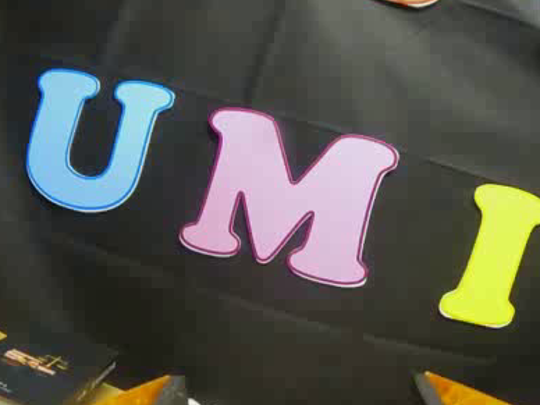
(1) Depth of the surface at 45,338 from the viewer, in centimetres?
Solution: 64.9
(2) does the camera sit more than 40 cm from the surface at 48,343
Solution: yes
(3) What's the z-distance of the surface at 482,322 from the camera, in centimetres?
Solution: 81.2
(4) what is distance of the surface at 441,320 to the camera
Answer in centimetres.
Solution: 81.8
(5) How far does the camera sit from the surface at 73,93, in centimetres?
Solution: 87.9
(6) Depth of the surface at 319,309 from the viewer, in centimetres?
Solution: 83.4
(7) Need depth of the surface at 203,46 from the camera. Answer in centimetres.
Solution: 86.4
